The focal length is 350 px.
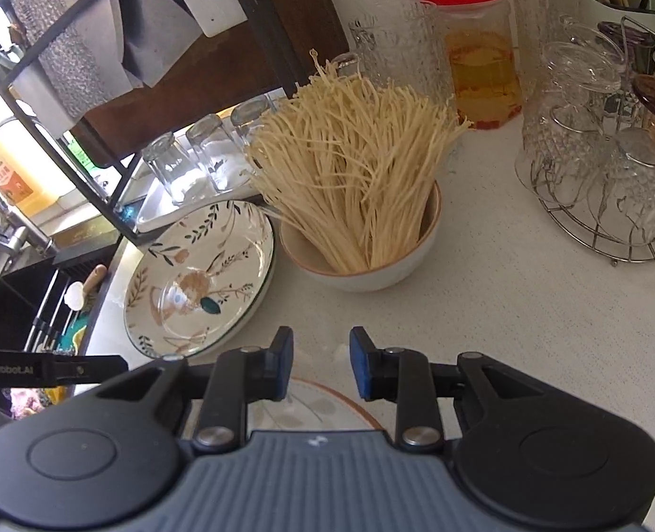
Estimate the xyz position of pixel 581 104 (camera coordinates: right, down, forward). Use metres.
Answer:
(0.169, -0.104, 0.168)

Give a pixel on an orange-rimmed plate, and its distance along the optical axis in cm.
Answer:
[314,403], 20.3 cm

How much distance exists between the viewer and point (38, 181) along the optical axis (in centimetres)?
55.6

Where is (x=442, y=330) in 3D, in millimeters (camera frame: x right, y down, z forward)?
(83, 47, 239)

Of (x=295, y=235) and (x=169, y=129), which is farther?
(x=169, y=129)

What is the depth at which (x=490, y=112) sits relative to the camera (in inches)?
12.94

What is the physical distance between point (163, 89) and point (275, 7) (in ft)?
0.58

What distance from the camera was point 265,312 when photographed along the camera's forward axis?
0.30 meters

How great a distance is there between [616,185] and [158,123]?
1.628 ft

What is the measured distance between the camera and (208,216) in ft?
1.24

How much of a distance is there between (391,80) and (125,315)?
332 mm

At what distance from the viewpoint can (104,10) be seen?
19.7cm

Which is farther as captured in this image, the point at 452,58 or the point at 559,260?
the point at 452,58

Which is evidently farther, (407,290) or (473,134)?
(473,134)

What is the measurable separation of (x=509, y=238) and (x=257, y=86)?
1.059 feet

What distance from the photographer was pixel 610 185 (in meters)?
0.17

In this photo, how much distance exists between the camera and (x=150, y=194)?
1.531ft

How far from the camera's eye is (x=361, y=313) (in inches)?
10.62

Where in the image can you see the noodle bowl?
(361,261)
